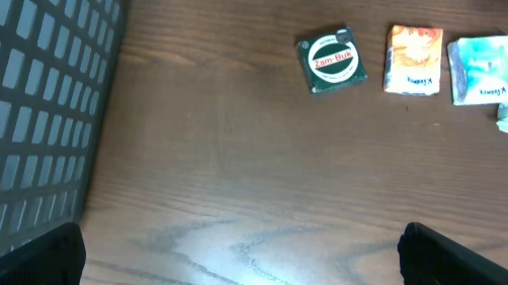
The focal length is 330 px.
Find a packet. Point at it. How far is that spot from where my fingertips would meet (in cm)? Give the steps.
Where the fingertips would meet: at (234, 242), depth ≈ 9.5 cm
Packet: at (412, 75), depth ≈ 36.2 cm
Ahead = object depth − fingertip depth = 36.2 − 9.5 = 26.7 cm
Right of the fingertips ≈ 19.4 cm
Down from the fingertips ≈ -9.0 cm
Distance = √(ahead² + right² + down²) = √(26.7² + 19.4² + (-9.0)²) = 34.2 cm
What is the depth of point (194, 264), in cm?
37.8
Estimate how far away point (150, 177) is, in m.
0.394
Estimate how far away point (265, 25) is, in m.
0.408
